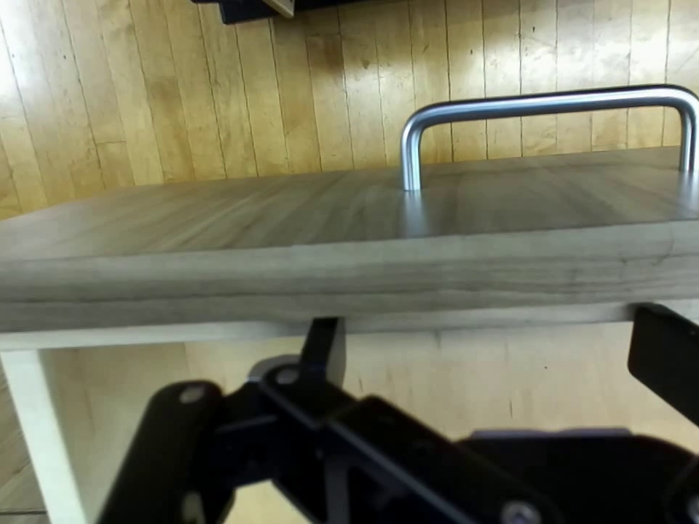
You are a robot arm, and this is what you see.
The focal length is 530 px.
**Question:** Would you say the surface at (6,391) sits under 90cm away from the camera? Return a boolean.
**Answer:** true

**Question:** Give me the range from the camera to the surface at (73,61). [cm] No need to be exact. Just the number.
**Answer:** 91

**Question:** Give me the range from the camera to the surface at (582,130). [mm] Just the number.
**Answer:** 827

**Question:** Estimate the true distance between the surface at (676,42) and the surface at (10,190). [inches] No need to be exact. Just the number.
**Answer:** 45

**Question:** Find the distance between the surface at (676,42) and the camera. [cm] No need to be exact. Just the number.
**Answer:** 77

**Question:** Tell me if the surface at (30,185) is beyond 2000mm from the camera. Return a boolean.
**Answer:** false

